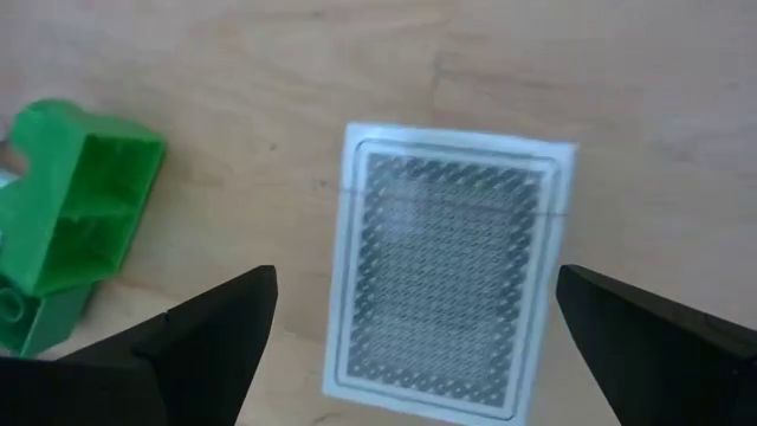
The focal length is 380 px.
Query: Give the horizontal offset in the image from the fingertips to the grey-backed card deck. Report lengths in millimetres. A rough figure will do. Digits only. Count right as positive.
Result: +10
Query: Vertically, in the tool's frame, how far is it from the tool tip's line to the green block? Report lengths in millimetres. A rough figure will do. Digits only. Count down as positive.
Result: -6
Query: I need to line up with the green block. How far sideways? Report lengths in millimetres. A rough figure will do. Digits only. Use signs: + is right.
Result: -121
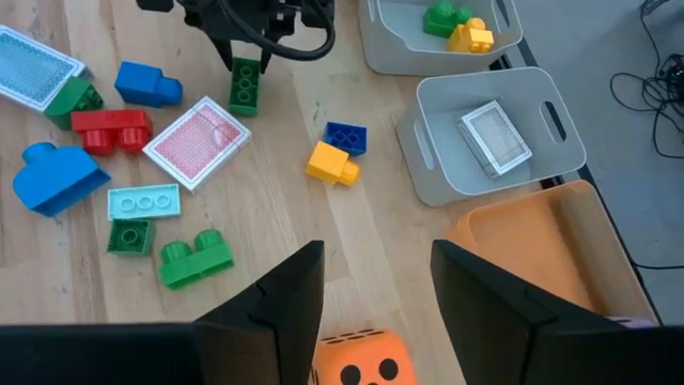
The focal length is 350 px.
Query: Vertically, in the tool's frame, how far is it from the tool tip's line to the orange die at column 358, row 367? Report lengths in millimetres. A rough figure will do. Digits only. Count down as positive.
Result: +171
